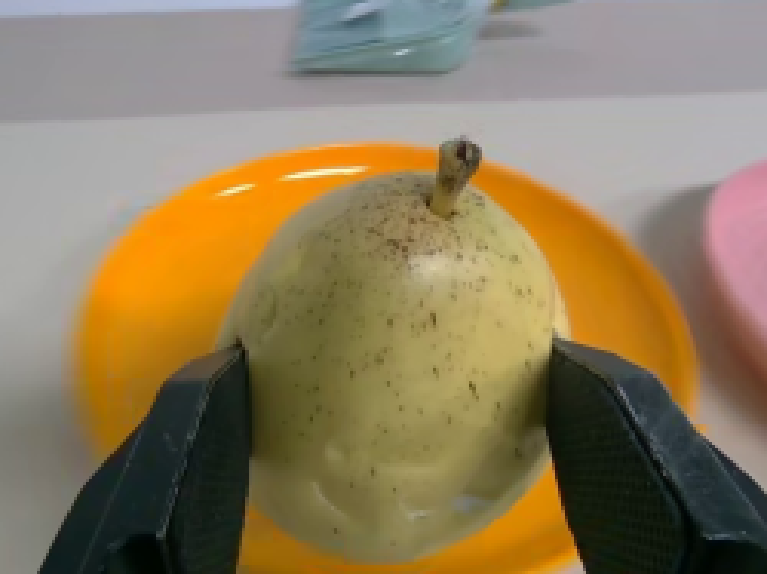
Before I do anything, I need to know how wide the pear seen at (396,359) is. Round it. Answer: 6 cm.
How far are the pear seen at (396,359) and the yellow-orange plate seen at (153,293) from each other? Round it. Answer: 14 cm.
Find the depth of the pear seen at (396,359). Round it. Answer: 9 cm.
